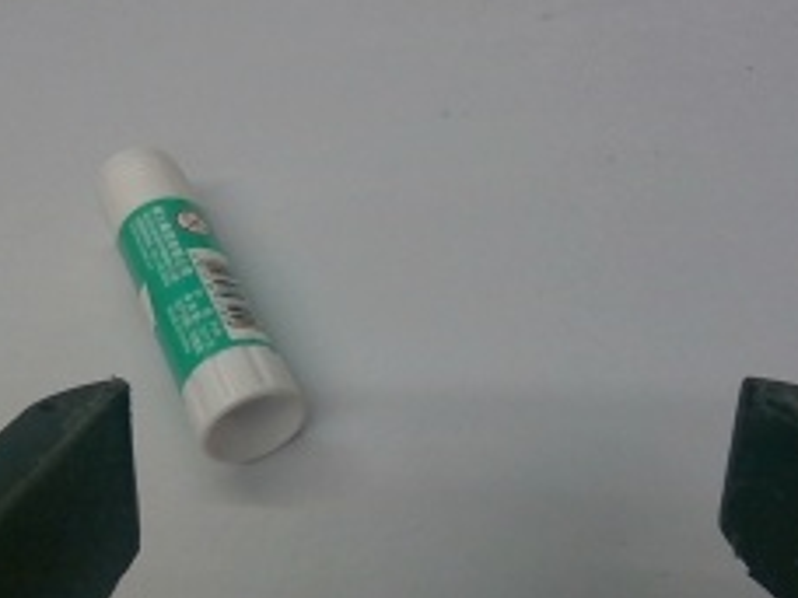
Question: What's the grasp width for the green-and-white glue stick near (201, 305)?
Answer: 0.023 metres

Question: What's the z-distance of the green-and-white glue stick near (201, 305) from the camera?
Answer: 0.176 metres

